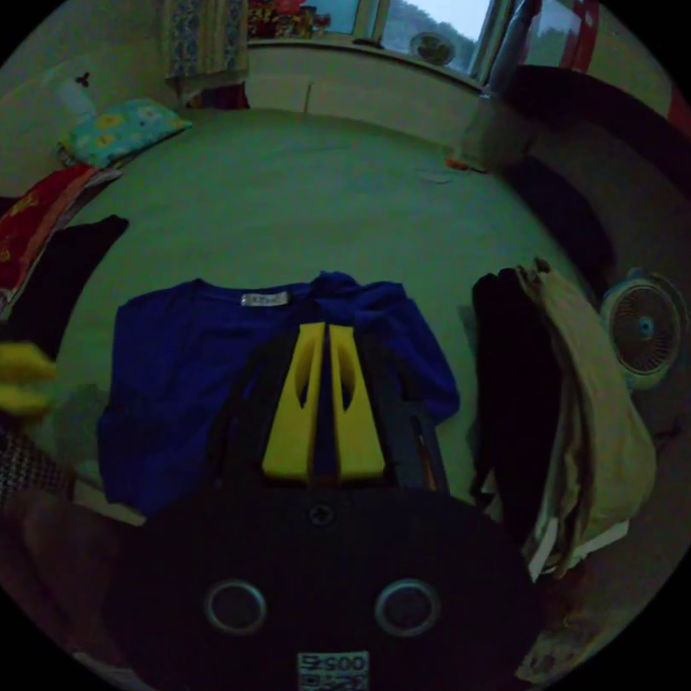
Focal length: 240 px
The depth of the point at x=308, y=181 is 945 mm.
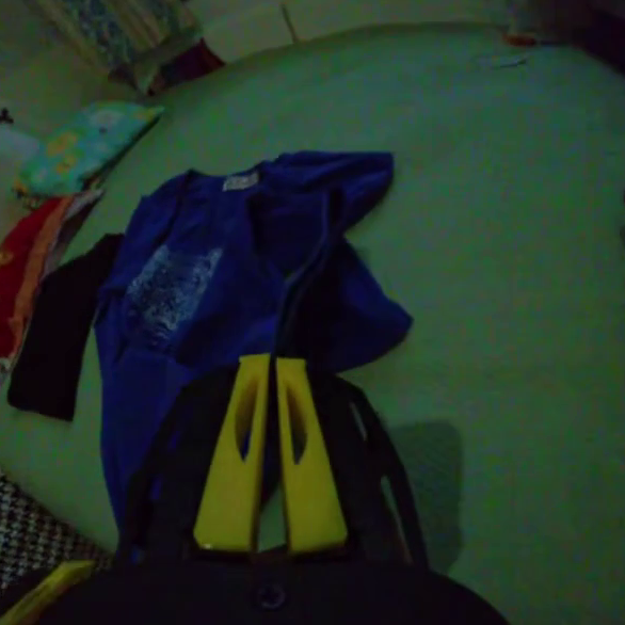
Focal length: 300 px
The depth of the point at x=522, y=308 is 444 mm.
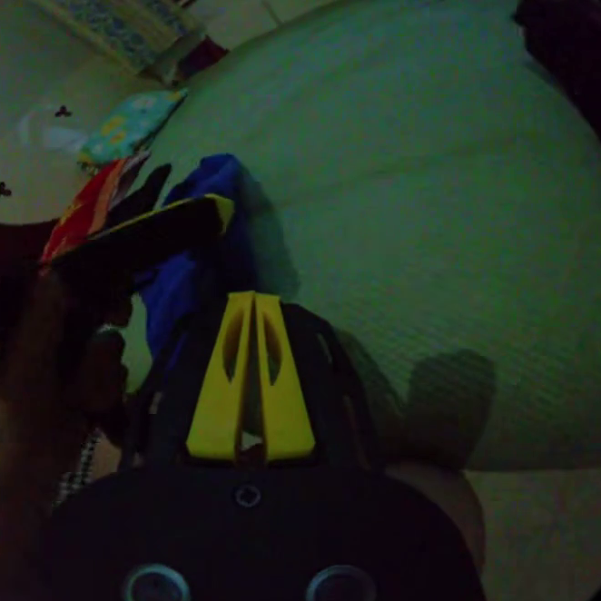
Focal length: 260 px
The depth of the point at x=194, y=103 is 1446 mm.
